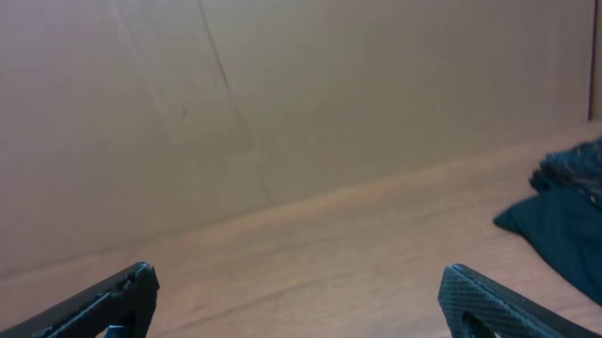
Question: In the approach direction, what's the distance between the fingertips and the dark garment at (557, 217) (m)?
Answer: 0.243

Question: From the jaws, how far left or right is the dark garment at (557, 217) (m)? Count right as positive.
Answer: +0.316

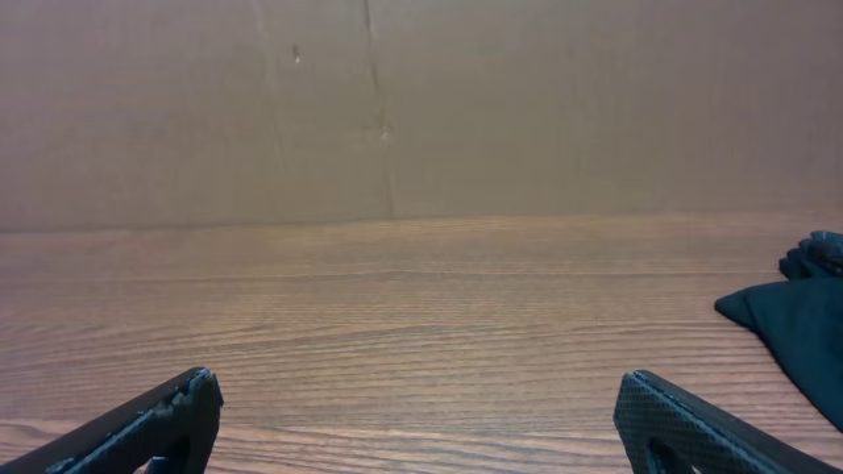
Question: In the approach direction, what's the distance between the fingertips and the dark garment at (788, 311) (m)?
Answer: 0.226

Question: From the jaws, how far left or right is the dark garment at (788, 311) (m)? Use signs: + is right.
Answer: +0.309

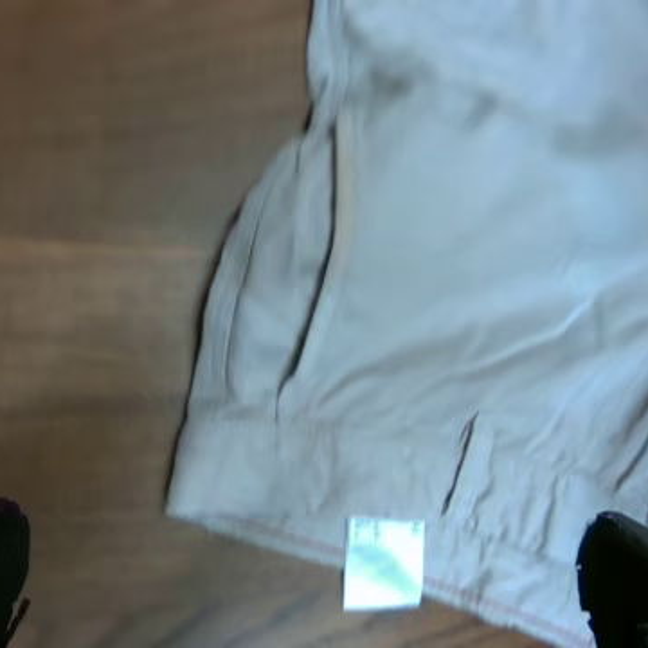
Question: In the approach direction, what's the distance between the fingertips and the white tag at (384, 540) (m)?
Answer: 0.126

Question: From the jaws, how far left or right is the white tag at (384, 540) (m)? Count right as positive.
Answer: +0.035

